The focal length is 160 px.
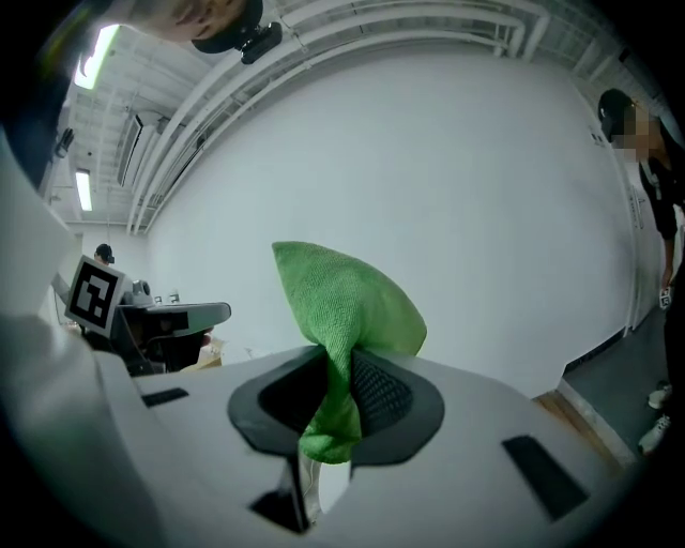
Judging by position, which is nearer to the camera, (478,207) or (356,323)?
(356,323)

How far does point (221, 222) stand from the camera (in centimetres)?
111.9

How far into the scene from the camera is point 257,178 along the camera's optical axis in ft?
3.183

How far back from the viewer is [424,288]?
2.187 ft

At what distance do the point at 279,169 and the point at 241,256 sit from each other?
644 mm

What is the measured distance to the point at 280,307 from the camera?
932 millimetres

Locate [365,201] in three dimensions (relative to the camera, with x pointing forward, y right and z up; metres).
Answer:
(0.737, 0.109, 0.323)

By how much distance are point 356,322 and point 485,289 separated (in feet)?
2.558

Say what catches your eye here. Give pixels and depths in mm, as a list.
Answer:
- cloth (345, 309): 104 mm

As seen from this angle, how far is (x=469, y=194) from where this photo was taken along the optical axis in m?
0.577

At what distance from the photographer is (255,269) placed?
3.247 ft

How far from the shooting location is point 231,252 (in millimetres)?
1074

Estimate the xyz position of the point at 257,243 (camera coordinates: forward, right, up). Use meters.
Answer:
(0.975, -0.554, 0.167)

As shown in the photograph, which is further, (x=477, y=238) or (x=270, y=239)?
(x=270, y=239)

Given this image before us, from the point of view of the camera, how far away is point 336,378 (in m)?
0.096

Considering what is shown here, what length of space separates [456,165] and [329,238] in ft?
2.347

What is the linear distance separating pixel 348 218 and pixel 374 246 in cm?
18.7

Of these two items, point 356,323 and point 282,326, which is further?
point 282,326
